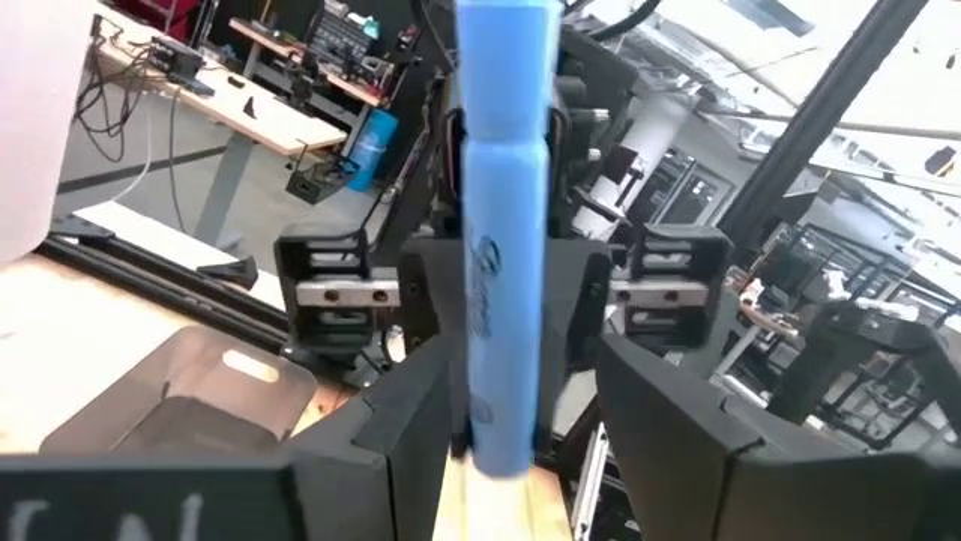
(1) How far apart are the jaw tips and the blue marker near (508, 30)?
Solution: Looks like 6.7 cm.
